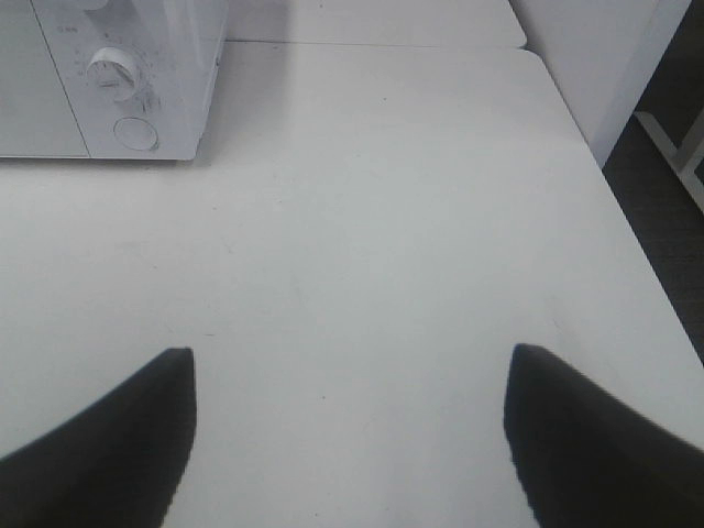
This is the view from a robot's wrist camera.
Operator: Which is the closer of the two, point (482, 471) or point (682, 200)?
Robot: I'd say point (482, 471).
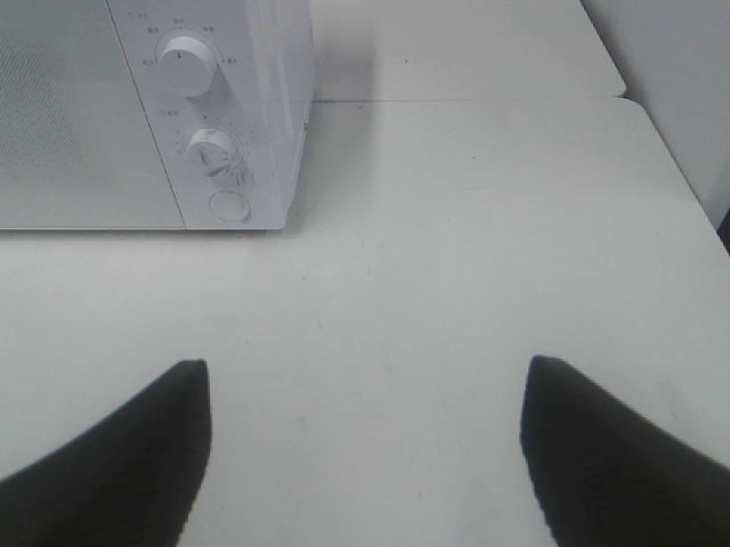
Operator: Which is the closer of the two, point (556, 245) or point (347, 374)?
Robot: I'd say point (347, 374).
